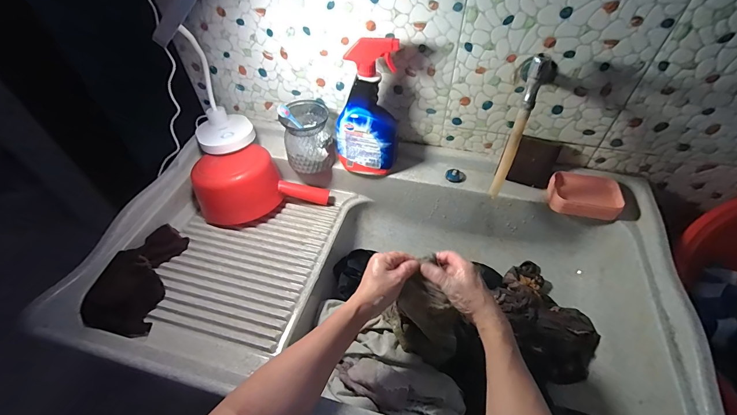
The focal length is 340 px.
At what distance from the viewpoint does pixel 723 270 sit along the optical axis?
63.9 centimetres

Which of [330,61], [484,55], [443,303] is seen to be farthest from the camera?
[330,61]

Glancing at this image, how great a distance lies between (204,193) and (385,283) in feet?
1.409

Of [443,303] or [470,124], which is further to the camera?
[470,124]

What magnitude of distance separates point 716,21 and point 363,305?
638 millimetres

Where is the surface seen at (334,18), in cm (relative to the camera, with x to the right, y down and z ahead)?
(-6.2, -34.2, 61.2)

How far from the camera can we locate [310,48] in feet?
2.179

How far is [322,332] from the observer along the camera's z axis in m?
0.463

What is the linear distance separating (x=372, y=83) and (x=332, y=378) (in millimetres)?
523

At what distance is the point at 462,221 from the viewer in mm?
775

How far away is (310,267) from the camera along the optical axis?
65.7 centimetres

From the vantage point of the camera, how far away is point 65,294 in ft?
1.803

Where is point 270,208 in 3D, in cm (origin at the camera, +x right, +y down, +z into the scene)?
(-21.0, 0.2, 72.6)

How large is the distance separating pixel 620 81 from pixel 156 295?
873mm

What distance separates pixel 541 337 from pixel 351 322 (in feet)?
1.213

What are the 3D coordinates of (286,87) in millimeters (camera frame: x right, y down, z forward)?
(-183, -267, 756)

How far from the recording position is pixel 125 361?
1.628 feet

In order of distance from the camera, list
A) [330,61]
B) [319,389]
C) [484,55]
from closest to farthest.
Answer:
[319,389], [484,55], [330,61]

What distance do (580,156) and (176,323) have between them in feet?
2.671

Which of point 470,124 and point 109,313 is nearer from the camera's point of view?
point 109,313

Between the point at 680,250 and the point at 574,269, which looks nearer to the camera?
the point at 680,250

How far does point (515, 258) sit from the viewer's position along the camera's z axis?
0.788 metres

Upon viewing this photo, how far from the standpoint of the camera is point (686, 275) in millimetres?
596
